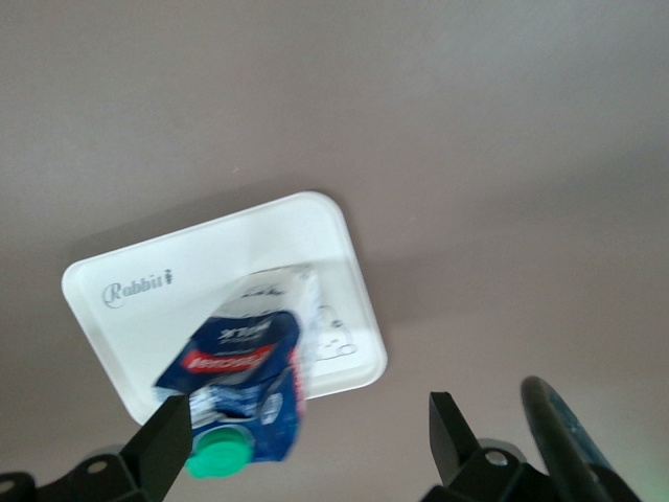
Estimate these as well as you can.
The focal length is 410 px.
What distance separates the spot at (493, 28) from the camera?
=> ~33.4 centimeters
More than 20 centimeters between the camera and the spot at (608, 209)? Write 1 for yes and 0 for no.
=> 1
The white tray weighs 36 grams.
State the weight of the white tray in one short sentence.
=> The white tray weighs 36 grams.
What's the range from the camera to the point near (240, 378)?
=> ~20.3 centimeters
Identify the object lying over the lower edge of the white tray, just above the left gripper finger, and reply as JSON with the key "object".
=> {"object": "blue and white pouch with a green cap"}
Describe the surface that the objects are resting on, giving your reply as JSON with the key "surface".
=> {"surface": "smooth, plain greyish-brown surface"}
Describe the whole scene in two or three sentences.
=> A white tray with the word "Rabbit" printed on it sits on a plain greyish-brown surface. A blue and white pouch with a red band and a green cap lies across the tray's lower edge. Black gripper fingers reach in from the bottom of the picture, and a dark curved loop is visible at the lower right.
